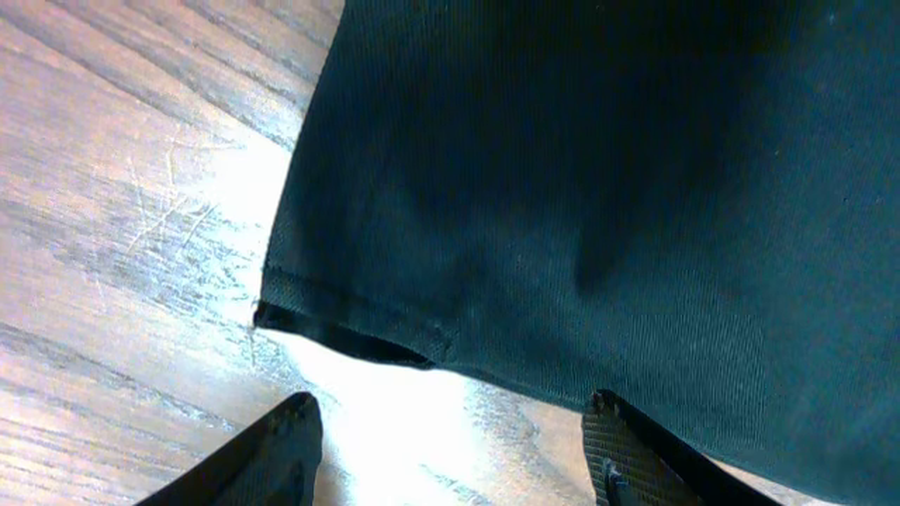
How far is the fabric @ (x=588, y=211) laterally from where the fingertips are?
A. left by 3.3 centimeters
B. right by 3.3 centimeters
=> B.
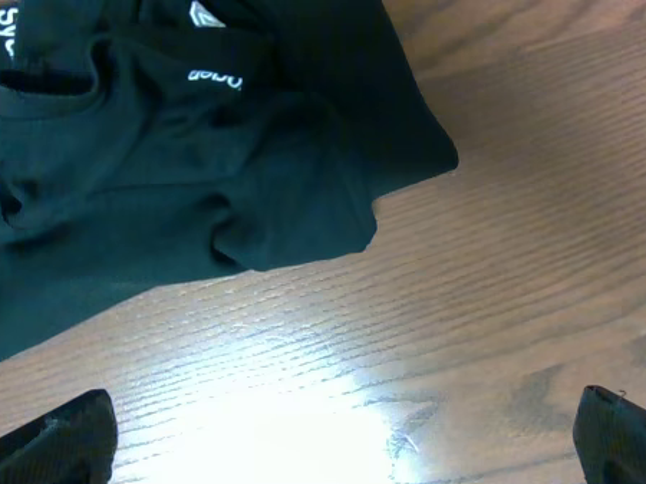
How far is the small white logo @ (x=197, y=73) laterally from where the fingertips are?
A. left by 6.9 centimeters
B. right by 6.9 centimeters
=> A.
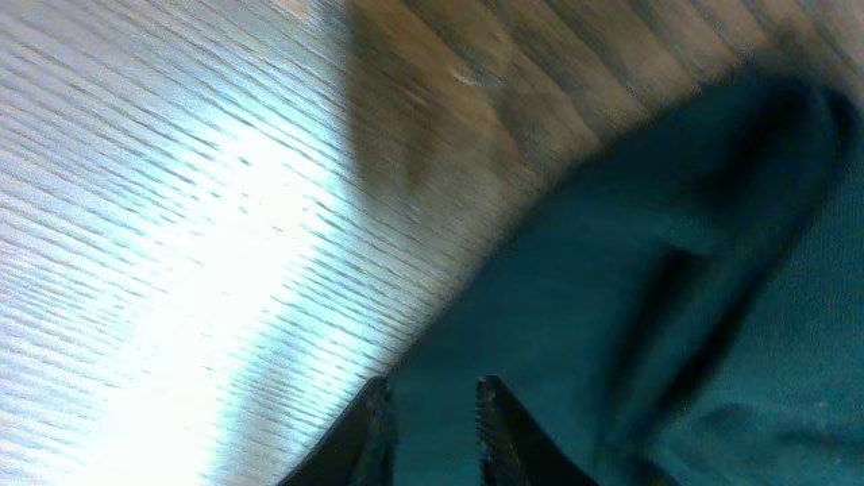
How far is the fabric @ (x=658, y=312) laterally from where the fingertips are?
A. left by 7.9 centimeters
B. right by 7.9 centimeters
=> B.
